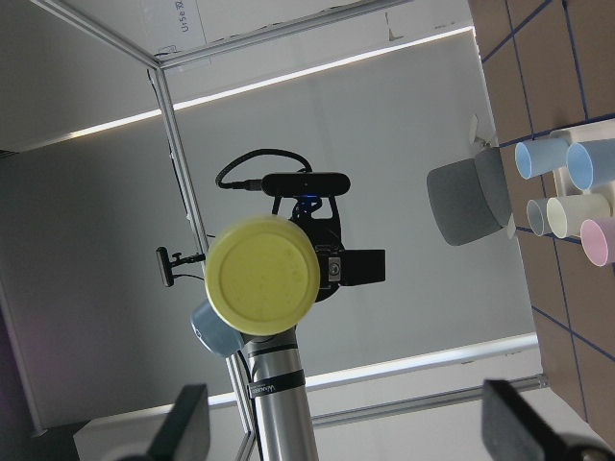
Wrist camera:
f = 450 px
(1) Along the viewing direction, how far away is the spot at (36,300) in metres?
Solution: About 2.8 m.
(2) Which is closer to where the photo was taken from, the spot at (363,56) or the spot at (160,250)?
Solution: The spot at (160,250).
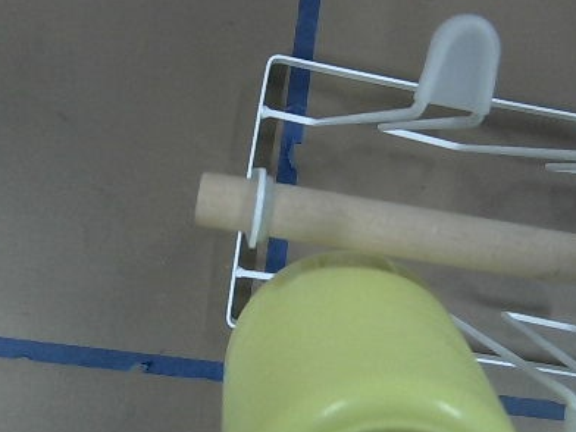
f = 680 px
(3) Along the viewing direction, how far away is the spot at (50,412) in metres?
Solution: About 0.3 m.
